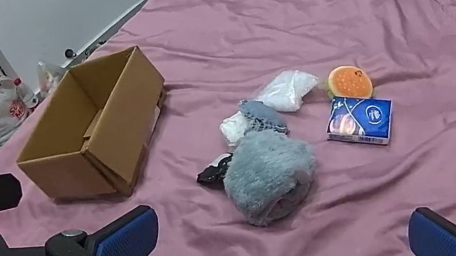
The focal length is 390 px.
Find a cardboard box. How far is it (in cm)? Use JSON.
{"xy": [97, 145], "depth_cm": 40.8}
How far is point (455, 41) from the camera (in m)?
0.513
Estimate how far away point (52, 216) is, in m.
0.474
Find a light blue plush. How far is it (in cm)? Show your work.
Pixel: (269, 176)
Edge pixels: (251, 224), (285, 134)
Size in the image = √((285 - 251)² + (224 - 134)²) = 96 px
Real size ≈ 9.2 cm
Distance = focal length · real size / size in the image = 390 · 9.2 / 96 = 37.4 cm
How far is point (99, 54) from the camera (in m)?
0.748
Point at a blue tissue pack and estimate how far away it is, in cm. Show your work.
Pixel: (356, 120)
Edge pixels: (329, 117), (390, 122)
Size in the image = √((390 - 329)² + (122 - 117)²) = 61 px
Real size ≈ 6.9 cm
Distance = focal length · real size / size in the image = 390 · 6.9 / 61 = 44.1 cm
